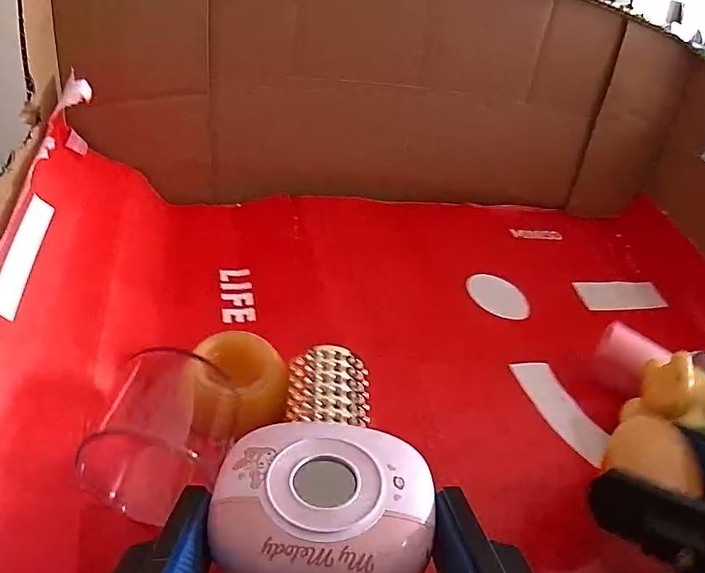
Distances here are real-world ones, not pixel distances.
The direct distance between the point at (189, 219) and the point at (70, 308) works out to 9.8 cm.
The direct distance between the point at (462, 100) and the point at (246, 402) works out to 18.9 cm.
The direct distance between the point at (307, 329) and the point at (21, 86) works out to 127.5 cm.
The distance between the lens and the point at (443, 174) is 27.6 cm.
The camera sees the point at (21, 86) at a depth of 101.9 cm.
